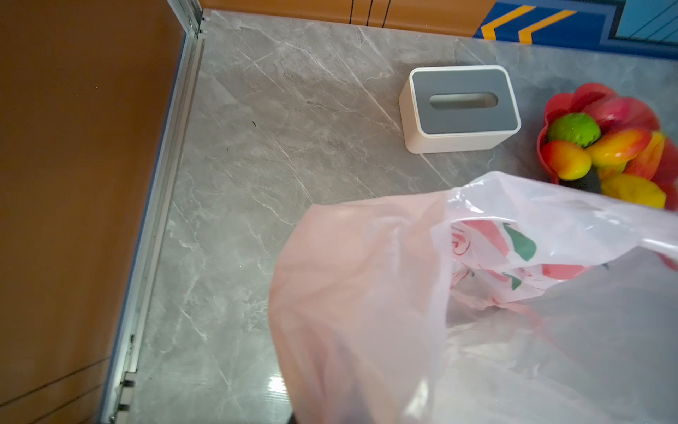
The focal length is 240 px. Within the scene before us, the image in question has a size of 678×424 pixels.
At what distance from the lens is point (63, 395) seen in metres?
0.31

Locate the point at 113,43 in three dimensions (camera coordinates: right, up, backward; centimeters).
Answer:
(-31.6, 22.5, -34.7)

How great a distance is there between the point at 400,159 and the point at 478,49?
29.7 centimetres

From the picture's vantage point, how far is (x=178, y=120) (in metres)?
0.44

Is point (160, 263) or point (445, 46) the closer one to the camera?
point (160, 263)

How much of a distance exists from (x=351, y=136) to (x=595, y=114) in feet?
1.40

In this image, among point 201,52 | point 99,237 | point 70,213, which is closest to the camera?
point 70,213

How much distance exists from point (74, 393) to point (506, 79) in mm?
802

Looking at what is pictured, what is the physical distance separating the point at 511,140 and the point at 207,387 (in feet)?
2.15

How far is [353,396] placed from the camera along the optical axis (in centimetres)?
6.9

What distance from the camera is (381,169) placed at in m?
0.43

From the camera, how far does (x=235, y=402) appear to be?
13.65 inches

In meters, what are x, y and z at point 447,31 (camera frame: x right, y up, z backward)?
(0.258, 0.363, -0.521)

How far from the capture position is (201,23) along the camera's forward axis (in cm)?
48.3

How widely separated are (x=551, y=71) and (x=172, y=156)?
0.77m

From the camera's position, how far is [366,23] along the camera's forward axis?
0.52 meters

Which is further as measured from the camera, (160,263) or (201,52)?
(201,52)

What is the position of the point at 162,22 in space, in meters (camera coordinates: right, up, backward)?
(-0.311, 0.322, -0.441)

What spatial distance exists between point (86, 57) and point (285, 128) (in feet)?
0.89

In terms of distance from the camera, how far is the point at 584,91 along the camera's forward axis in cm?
43.1

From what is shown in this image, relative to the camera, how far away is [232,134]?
1.416ft

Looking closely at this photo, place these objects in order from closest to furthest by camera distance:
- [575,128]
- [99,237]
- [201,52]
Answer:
1. [99,237]
2. [575,128]
3. [201,52]
